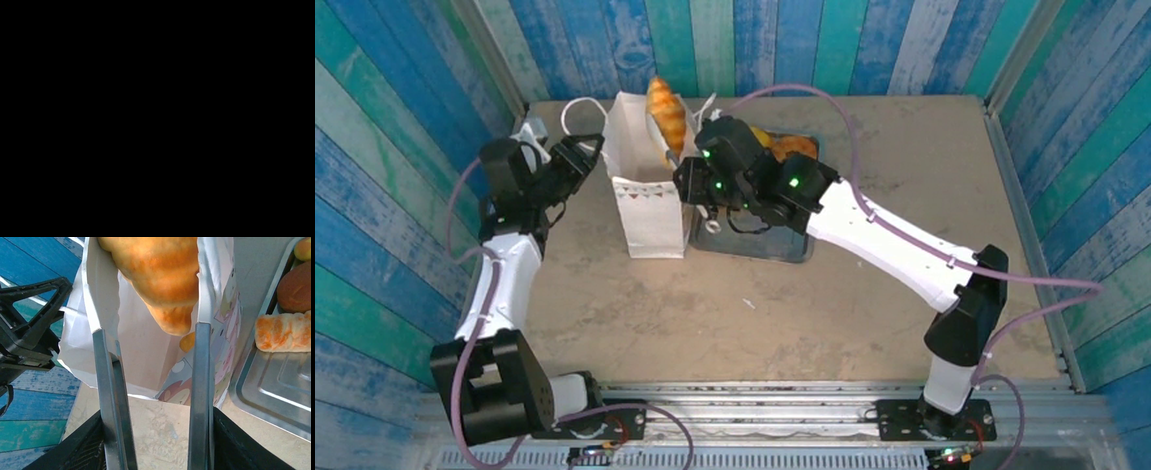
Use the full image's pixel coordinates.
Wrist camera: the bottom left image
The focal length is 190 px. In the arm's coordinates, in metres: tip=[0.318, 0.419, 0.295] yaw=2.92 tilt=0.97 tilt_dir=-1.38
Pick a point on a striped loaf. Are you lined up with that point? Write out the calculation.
Striped loaf: pixel (284, 331)
Going straight down, the gripper lands at: (244, 423)
Gap right in the image ≈ 0.085 m
Gap up in the image ≈ 0.128 m
Image right, in the arm's axes = (cos(yaw), sin(yaw)) = (cos(2.92), sin(2.92)) = (-0.976, 0.220)
Image up, in the arm's axes = (-sin(yaw), cos(yaw)) = (-0.220, -0.976)
Move = gap right × image right + gap up × image up = 0.085 × (-0.976, 0.220) + 0.128 × (-0.220, -0.976) = (-0.111, -0.106) m
New position = tip + move = (0.318, 0.419) + (-0.111, -0.106) = (0.207, 0.313) m
Length of the move = √((-0.111)² + (-0.106)²) = 0.153 m
Lined up (within 0.02 m)? 0.153 ≥ 0.02, so no
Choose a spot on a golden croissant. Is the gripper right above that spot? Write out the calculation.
Golden croissant: pixel (155, 271)
Going straight down, the gripper lands at: (244, 423)
Gap right in the image ≈ 0.004 m
Gap up in the image ≈ 0.087 m
Image right, in the arm's axes = (cos(yaw), sin(yaw)) = (cos(2.92), sin(2.92)) = (-0.976, 0.220)
Image up, in the arm's axes = (-sin(yaw), cos(yaw)) = (-0.220, -0.976)
Move = gap right × image right + gap up × image up = 0.004 × (-0.976, 0.220) + 0.087 × (-0.220, -0.976) = (-0.023, -0.084) m
New position = tip + move = (0.318, 0.419) + (-0.023, -0.084) = (0.295, 0.335) m
Length of the move = √((-0.023)² + (-0.084)²) = 0.087 m
Lined up (within 0.02 m)? 0.087 ≥ 0.02, so no
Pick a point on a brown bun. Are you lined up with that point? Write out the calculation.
Brown bun: pixel (296, 285)
Going straight down, the gripper lands at: (244, 423)
Gap right in the image ≈ 0.117 m
Gap up in the image ≈ 0.204 m
Image right, in the arm's axes = (cos(yaw), sin(yaw)) = (cos(2.92), sin(2.92)) = (-0.976, 0.220)
Image up, in the arm's axes = (-sin(yaw), cos(yaw)) = (-0.220, -0.976)
Move = gap right × image right + gap up × image up = 0.117 × (-0.976, 0.220) + 0.204 × (-0.220, -0.976) = (-0.159, -0.173) m
New position = tip + move = (0.318, 0.419) + (-0.159, -0.173) = (0.159, 0.246) m
Length of the move = √((-0.159)² + (-0.173)²) = 0.235 m
Lined up (within 0.02 m)? 0.235 ≥ 0.02, so no
